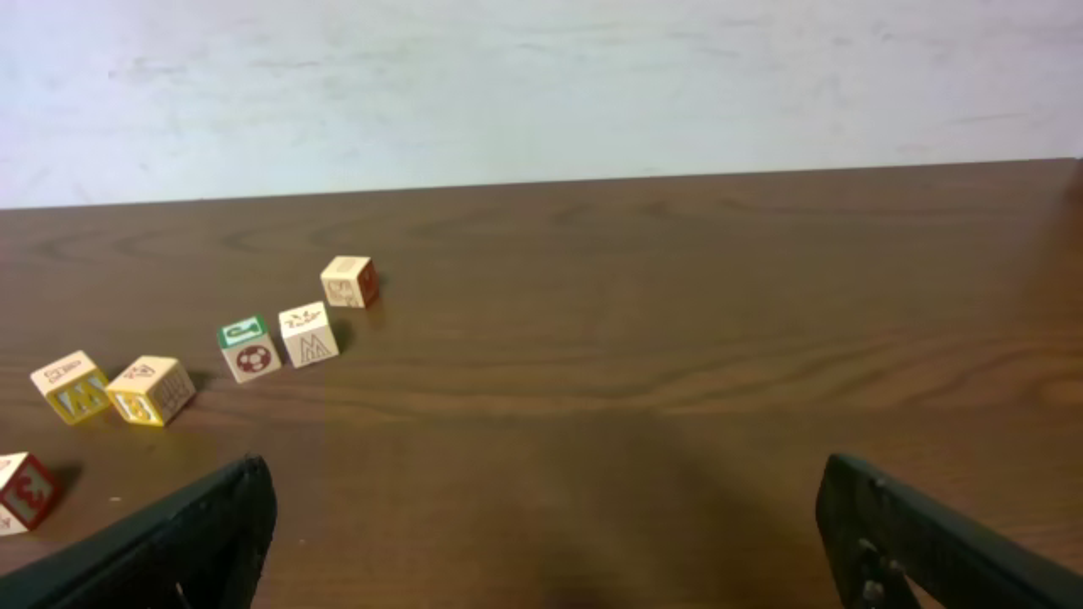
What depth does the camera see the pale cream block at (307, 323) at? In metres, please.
0.362 metres
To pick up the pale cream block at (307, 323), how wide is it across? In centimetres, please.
3.0 centimetres
